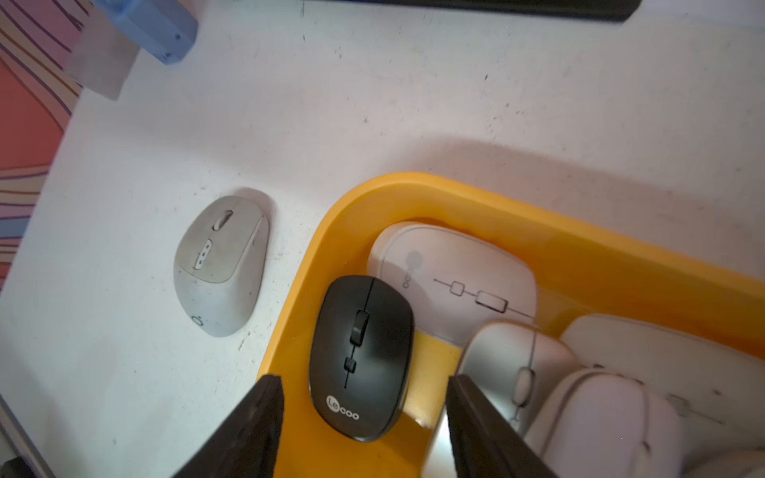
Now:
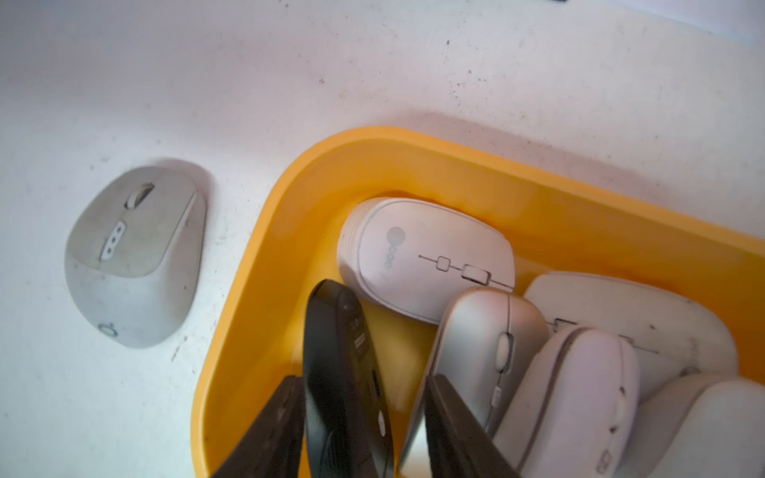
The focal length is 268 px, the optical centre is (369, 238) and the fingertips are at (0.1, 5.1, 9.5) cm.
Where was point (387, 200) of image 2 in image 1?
[409, 227]
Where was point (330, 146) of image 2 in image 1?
[366, 189]
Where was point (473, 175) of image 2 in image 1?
[489, 211]
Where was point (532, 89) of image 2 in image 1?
[576, 119]
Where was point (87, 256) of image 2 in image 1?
[186, 265]
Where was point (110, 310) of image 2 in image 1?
[199, 306]
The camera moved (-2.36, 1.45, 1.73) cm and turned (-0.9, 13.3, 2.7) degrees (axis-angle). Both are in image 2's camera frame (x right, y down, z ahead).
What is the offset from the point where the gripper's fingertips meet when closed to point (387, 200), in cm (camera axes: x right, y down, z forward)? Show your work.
In image 1: (409, 227)
Lens distortion: small
Without the rotation = (409, 227) rotated by (0.9, -13.3, -2.7) degrees = (346, 222)
Parallax in x = 346 - 387 = -41 px
Pixels from centre = 346 - 369 = -23 px
Depth = (focal length × move right - pixels from centre × move ahead) / parallax = (268 × (-2.36) - (-23) × 1.73) / (-41) = (-632.48 - (-39.79)) / (-41) = -592.69 / (-41) = 14.5 cm
Right of the camera ≈ 0.9 cm
Down from the camera ≈ -1.9 cm
Offset = (right, down, depth) - fingertips = (0.9, -1.9, 14.5) - (0.1, 5.1, 9.5) = (0.8, -7.0, 5.0) cm
Is that point where the fingertips would close? no
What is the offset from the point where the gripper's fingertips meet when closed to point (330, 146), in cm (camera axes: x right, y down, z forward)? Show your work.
In image 1: (366, 189)
Lens distortion: small
Without the rotation = (366, 189) rotated by (0.9, -13.3, -2.7) degrees = (300, 185)
Parallax in y = 185 - 146 = 39 px
Pixels from centre = 185 - 238 = -53 px
Depth = (focal length × move down - pixels from centre × move ahead) / parallax = (268 × 1.45 - (-53) × 1.73) / 39 = (388.6 - (-91.69)) / 39 = 480.29 / 39 = 12.3 cm
Right of the camera ≈ -1.8 cm
Down from the camera ≈ -3.9 cm
Offset = (right, down, depth) - fingertips = (-1.8, -3.9, 12.3) - (0.1, 5.1, 9.5) = (-1.9, -9.0, 2.8) cm
Is that point where the fingertips would close? no
